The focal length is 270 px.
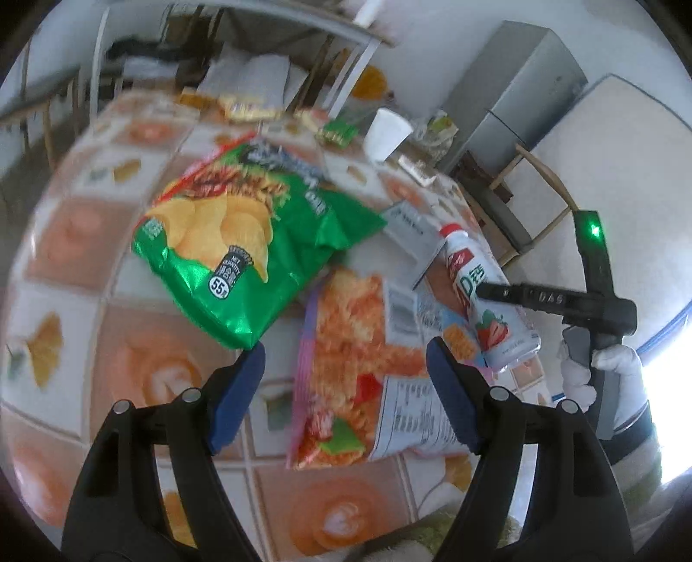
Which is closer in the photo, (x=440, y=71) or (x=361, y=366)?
(x=361, y=366)

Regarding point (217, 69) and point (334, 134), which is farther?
point (217, 69)

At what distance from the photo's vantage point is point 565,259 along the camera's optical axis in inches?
42.77

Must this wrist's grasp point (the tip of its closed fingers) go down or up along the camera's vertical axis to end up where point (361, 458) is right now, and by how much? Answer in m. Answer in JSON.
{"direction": "down", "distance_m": 0.068}

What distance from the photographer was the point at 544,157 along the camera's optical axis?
1.294m

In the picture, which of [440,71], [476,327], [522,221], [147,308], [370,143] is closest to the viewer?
[147,308]

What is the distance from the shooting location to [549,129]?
1250 millimetres

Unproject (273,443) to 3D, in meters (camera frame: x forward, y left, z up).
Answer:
(0.128, 0.043, -0.099)

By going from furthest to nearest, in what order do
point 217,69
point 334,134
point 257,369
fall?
point 217,69 > point 334,134 > point 257,369

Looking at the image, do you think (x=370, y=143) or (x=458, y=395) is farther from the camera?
(x=370, y=143)

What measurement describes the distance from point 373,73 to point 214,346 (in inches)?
74.53

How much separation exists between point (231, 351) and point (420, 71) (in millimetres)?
2302

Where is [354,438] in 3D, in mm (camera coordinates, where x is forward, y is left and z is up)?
(121, -4, -86)

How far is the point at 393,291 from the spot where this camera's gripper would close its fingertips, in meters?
0.062

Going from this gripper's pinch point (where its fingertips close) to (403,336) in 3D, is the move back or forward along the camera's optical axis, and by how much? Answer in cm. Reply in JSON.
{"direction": "forward", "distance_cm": 2.9}

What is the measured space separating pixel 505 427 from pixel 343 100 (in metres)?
0.966

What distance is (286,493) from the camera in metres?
0.110

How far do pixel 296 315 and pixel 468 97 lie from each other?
6.955 feet

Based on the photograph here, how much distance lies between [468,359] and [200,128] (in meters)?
0.413

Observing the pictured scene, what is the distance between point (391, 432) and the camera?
126mm

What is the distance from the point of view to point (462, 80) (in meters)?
1.580

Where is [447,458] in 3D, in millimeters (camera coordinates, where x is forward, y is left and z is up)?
(165, -81, -149)

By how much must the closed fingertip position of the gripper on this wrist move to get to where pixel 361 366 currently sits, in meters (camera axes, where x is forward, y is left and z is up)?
(0.011, -0.008, -0.016)

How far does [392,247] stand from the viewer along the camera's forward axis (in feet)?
0.848

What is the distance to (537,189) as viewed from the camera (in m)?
1.323

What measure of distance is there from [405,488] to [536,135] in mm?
2154

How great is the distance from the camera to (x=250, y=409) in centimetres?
13.5
